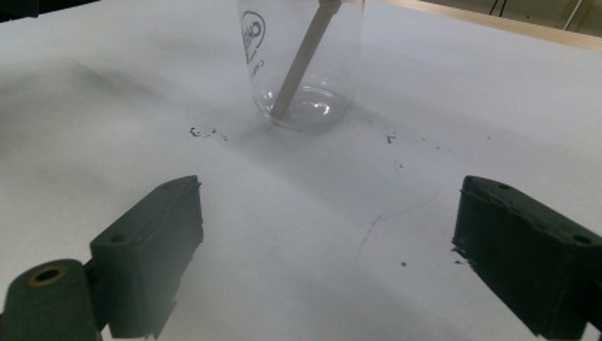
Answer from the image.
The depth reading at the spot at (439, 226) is 15.6 centimeters.
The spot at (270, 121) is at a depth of 22.2 centimeters.
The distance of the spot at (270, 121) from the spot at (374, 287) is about 13.5 centimeters.
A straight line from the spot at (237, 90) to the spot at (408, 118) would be 13.7 centimeters long.
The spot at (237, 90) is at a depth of 25.5 centimeters.
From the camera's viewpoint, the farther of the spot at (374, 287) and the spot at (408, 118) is the spot at (408, 118).
